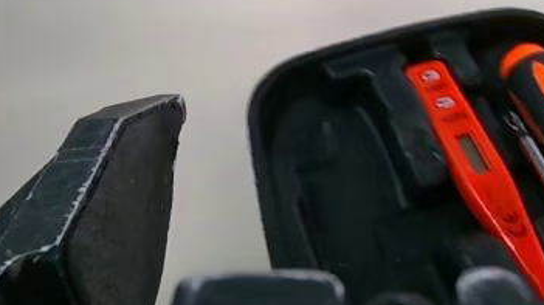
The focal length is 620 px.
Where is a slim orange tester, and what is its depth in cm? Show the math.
Pixel: (481, 194)
Edges: (459, 190), (506, 166)
Size in the image = √((506 - 459)² + (190 - 166)²) = 53 px
Physical size ≈ 1.8 cm
Distance = focal length · physical size / size in the image = 620 · 1.8 / 53 = 21.1 cm
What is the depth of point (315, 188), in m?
0.209
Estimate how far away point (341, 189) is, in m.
0.210
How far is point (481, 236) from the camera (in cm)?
19.4
